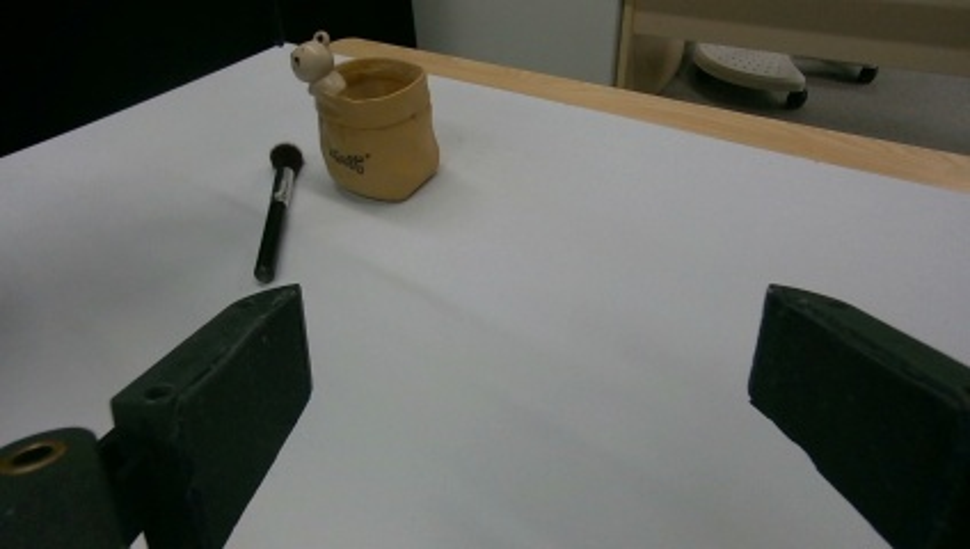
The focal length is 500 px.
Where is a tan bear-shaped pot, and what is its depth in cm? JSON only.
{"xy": [378, 142], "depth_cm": 32.2}
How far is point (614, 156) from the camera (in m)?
0.38
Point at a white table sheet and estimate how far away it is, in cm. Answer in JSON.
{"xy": [534, 303], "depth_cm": 27.6}
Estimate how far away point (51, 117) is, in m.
0.89
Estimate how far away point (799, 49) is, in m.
1.21
